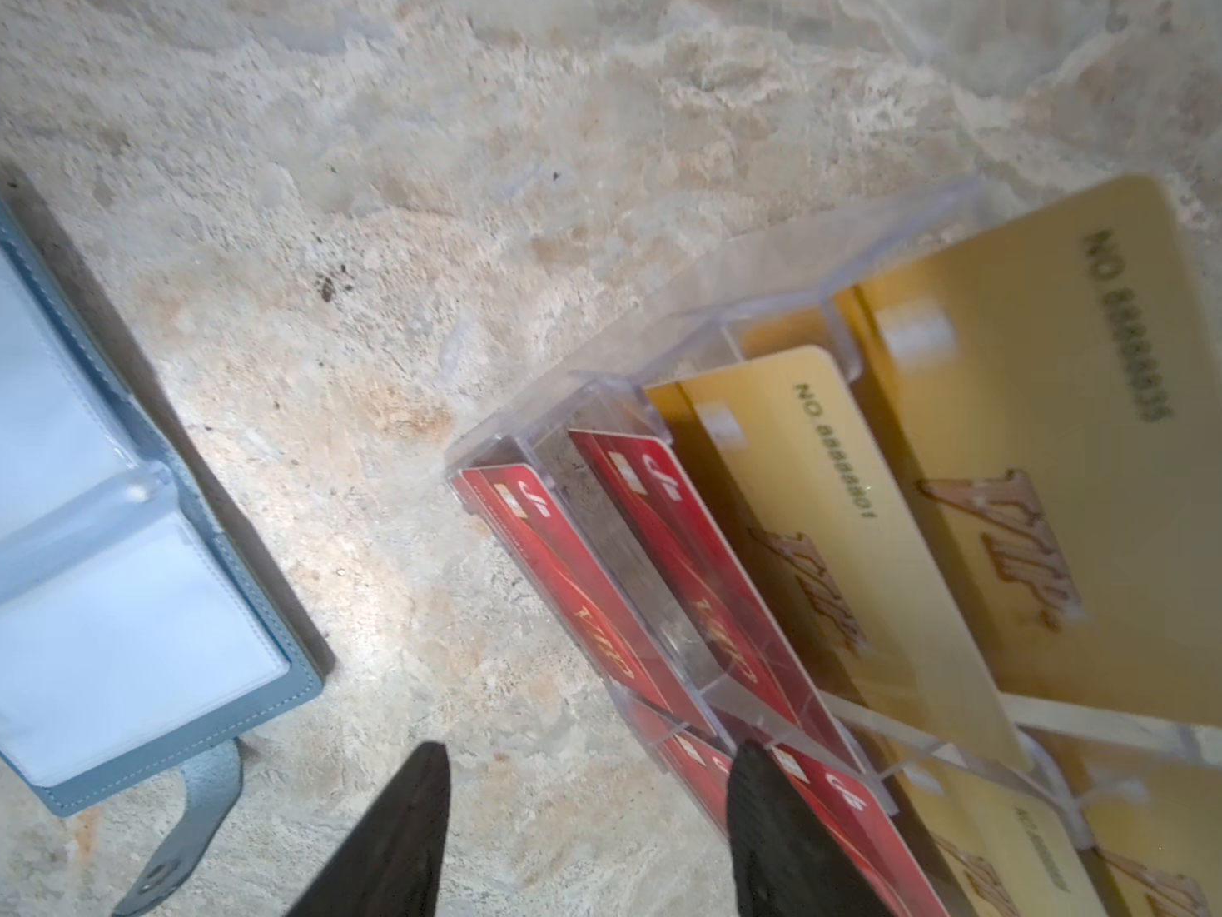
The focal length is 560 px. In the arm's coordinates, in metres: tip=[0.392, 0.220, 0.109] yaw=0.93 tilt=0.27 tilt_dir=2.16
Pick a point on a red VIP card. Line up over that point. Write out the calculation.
Red VIP card: pixel (618, 627)
Where the gripper would land: (548, 582)
Gap right in the image ~ 0.018 m
Gap up in the image ~ -0.004 m
Image right, in the arm's axes = (cos(yaw), sin(yaw)) = (cos(0.93), sin(0.93)) = (0.598, 0.802)
Image up, in the arm's axes = (-sin(yaw), cos(yaw)) = (-0.802, 0.598)
Move = gap right * image right + gap up * image up = 0.018 * (0.598, 0.802) + (-0.004) * (-0.802, 0.598) = (0.014, 0.012) m
Target = tip + move = (0.392, 0.220) + (0.014, 0.012) = (0.406, 0.232) m
Length of the move = sqrt(0.014**2 + 0.012**2) = 0.018 m
Lined up before moving (within 0.02 m)? 0.018 < 0.02, so yes
